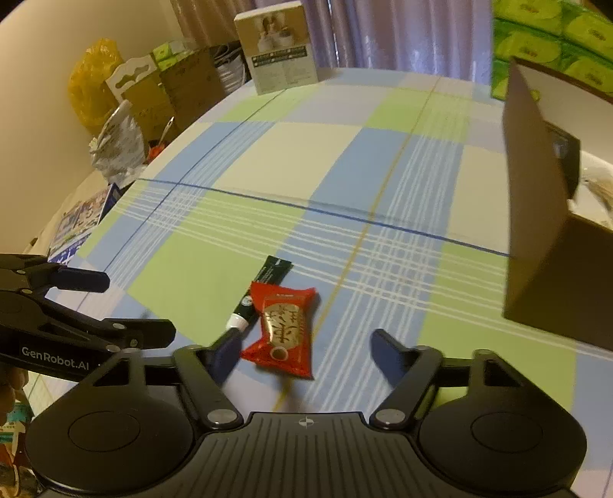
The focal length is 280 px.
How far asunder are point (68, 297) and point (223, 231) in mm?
259

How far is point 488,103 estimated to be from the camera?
375 mm

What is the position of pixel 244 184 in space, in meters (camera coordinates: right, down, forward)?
(-0.077, -0.102, 0.348)

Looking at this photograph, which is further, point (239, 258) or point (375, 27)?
point (375, 27)

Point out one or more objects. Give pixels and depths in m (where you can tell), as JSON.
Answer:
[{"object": "tall brown box", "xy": [536, 214], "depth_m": 0.149}, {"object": "white cap", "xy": [237, 321]}, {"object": "red snack packet", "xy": [285, 329], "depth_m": 0.198}]

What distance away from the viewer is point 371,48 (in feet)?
3.53

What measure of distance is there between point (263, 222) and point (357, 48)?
1328mm

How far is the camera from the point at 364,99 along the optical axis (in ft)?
1.42

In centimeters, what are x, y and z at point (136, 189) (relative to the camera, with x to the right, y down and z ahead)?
(-29.0, -12.9, 41.8)

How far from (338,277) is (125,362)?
190 mm

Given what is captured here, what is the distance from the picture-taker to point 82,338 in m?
0.09

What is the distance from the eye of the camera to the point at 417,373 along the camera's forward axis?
0.248 ft

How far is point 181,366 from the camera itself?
0.08 m

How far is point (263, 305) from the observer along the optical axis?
0.691ft

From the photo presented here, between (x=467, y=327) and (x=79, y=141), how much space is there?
71.68 inches

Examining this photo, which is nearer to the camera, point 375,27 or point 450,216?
point 450,216

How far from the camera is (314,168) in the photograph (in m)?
0.34
